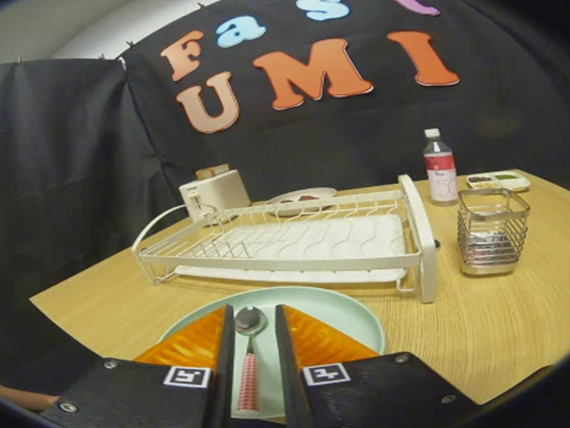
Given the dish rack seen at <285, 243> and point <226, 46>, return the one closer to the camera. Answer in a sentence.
The nearer to the camera, of the dish rack seen at <285, 243> and point <226, 46>, is the dish rack seen at <285, 243>.
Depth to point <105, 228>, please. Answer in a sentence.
The distance between the lens and point <105, 228> is 36.2 in.
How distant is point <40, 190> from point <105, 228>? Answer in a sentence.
The segment joining point <105, 228> and point <40, 190> has a length of 13.3 in.
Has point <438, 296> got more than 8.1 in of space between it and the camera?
Yes
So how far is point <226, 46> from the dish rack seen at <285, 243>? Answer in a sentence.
Point <226, 46> and the dish rack seen at <285, 243> sit about 33.5 in from each other.
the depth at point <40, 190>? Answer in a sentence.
The camera's distance to point <40, 190> comes out to 26.9 in.
